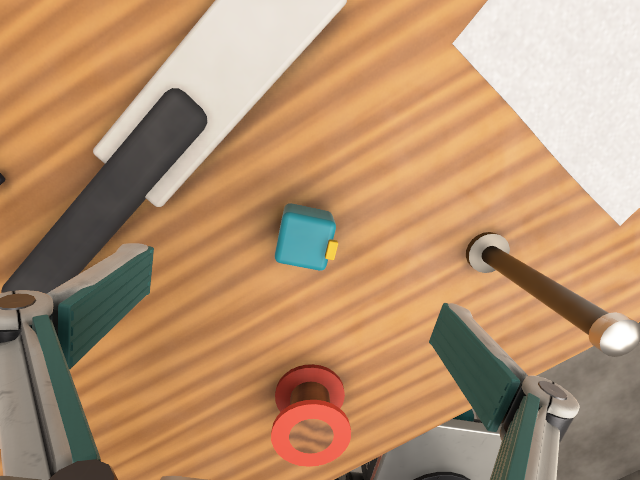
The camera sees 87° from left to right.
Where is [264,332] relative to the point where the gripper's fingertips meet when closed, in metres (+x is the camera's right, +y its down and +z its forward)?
(-0.041, 0.056, 0.140)

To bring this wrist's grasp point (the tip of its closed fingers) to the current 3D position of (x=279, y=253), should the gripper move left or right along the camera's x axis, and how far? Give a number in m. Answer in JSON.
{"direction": "left", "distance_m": 0.020}

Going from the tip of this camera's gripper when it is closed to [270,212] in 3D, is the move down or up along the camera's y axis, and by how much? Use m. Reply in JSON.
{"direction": "up", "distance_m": 0.051}

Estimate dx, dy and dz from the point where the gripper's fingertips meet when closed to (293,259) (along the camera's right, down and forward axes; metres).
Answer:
(-0.010, -0.014, 0.077)

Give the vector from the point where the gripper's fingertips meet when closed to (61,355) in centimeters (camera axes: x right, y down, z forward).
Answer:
(-5.5, 0.0, -8.6)

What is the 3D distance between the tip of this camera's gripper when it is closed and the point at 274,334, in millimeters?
156

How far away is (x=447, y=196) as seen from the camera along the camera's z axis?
280 mm

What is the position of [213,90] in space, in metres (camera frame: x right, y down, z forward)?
(-0.073, -0.103, 0.232)

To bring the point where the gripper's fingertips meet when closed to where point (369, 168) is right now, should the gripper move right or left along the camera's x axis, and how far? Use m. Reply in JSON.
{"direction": "right", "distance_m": 0.049}

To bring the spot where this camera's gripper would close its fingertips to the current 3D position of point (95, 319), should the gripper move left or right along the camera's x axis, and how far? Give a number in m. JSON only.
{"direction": "left", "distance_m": 0.069}

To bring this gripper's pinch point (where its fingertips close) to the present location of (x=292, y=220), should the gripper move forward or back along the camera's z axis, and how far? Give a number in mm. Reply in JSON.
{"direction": "forward", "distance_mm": 68}

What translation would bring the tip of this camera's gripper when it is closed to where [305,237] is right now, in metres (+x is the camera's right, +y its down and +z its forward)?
(-0.001, -0.030, 0.072)

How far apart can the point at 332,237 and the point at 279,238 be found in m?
0.038

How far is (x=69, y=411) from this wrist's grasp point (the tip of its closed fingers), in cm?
10.9

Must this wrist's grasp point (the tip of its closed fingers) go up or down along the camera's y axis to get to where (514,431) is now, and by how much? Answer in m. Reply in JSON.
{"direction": "down", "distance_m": 0.027}

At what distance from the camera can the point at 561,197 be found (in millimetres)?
286

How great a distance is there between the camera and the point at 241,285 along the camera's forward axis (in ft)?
0.965

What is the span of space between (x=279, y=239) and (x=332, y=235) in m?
0.038

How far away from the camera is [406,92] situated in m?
0.254

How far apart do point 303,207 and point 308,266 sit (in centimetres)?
4.8
